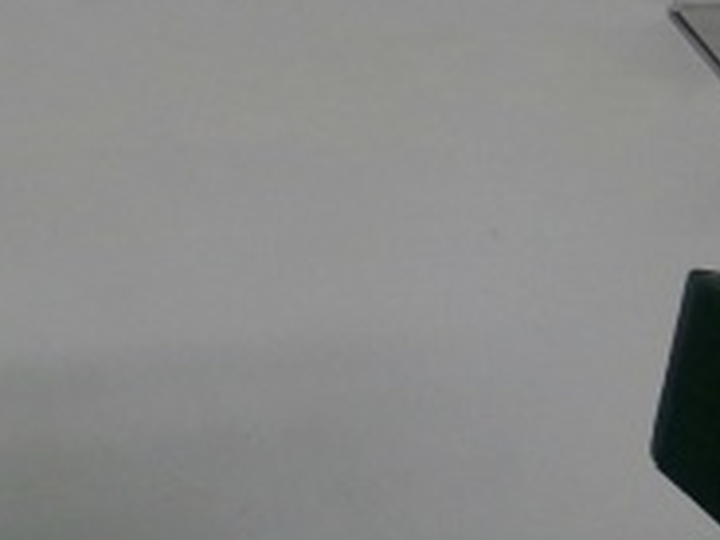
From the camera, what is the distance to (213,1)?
0.256 metres

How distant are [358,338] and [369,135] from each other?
0.068 meters

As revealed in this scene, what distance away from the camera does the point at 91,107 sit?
0.214m

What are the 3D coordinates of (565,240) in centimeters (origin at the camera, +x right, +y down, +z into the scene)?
(5.3, -0.8, 24.1)

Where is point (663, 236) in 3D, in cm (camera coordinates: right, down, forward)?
(8.2, -0.9, 25.5)

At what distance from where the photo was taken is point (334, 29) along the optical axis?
0.266 meters

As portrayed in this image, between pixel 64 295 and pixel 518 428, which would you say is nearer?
pixel 64 295

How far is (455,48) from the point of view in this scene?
0.278 meters

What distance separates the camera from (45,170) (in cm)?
19.7

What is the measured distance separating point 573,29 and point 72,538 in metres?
0.236

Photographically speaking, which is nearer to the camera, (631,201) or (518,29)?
(631,201)

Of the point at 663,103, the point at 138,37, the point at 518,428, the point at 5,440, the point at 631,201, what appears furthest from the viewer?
the point at 663,103

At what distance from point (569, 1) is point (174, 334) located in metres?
0.202

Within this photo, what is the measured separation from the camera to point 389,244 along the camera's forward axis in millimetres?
219

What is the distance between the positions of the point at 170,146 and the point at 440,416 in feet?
0.310

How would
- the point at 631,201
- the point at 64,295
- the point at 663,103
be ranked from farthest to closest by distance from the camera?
the point at 663,103 > the point at 631,201 > the point at 64,295

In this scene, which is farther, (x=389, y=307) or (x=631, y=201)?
(x=631, y=201)

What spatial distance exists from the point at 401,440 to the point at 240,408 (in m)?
0.035

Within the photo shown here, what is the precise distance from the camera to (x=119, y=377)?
17.2cm

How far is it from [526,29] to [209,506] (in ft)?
0.659

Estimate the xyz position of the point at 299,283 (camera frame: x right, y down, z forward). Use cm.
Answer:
(-1.5, 0.3, 20.3)

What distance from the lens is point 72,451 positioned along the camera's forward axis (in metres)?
0.159

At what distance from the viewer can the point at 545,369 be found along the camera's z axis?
0.212 metres
